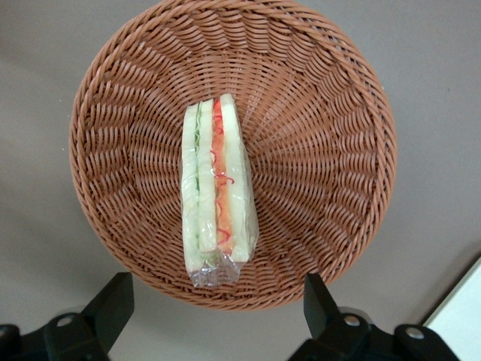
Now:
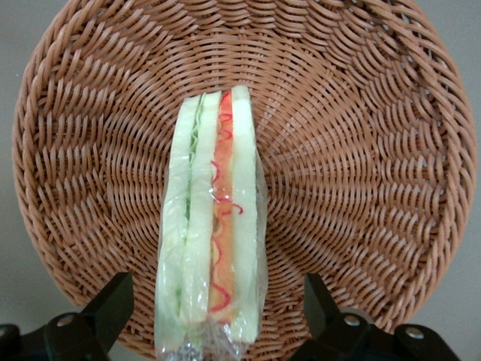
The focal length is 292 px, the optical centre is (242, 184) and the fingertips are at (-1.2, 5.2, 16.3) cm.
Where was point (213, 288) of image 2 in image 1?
[218, 231]
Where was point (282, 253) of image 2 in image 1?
[272, 215]
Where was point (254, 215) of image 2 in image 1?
[242, 183]
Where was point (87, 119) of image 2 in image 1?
[117, 128]
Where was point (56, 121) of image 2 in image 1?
[97, 133]
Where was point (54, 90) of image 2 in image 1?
[94, 111]
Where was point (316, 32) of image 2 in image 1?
[277, 49]
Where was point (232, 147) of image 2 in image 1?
[223, 139]
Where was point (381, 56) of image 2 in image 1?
[324, 64]
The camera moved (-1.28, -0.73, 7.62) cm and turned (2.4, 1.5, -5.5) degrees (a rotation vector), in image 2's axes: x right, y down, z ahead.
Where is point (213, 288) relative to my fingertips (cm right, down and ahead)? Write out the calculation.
In image 1: (218, 231)
Lens distortion: small
Corrected for the turn = (218, 231) rotated by (-2.4, -1.5, 5.5) degrees = (205, 241)
Shift in y = 241 - 288 = -47 px
Pixels from centre = 241 - 184 = 57 px
Depth = (focal length × move down - pixels from centre × move ahead) / shift = (292 × (-0.73) - 57 × 7.62) / (-47) = (-213.16 - 434.34) / (-47) = -647.5 / (-47) = 13.8 cm
Right of the camera = (x - centre x) × depth / focal length = (213 - 242) × 13.8 / 292 = -1.4 cm
Down from the camera = (y - centre y) × depth / focal length = (288 - 184) × 13.8 / 292 = 4.9 cm
Offset = (right, down, depth) - fingertips = (-1.4, 4.9, 13.8) - (-1.2, 5.2, 16.3) = (-0.2, -0.3, -2.5) cm
Between the fingers? yes
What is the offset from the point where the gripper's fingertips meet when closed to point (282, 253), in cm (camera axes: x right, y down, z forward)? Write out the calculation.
In image 1: (272, 215)
Lens distortion: small
Corrected for the turn = (272, 215) rotated by (-2.4, -1.5, 5.5) degrees = (261, 230)
Shift in y = 230 - 253 = -23 px
Pixels from centre = 230 - 184 = 46 px
Depth = (focal length × move down - pixels from centre × move ahead) / shift = (292 × (-0.73) - 46 × 7.62) / (-23) = (-213.16 - 350.52) / (-23) = -563.68 / (-23) = 24.5 cm
Right of the camera = (x - centre x) × depth / focal length = (282 - 242) × 24.5 / 292 = 3.4 cm
Down from the camera = (y - centre y) × depth / focal length = (253 - 184) × 24.5 / 292 = 5.8 cm
Offset = (right, down, depth) - fingertips = (3.4, 5.8, 24.5) - (-1.2, 5.2, 16.3) = (4.6, 0.6, 8.2) cm
Between the fingers? no
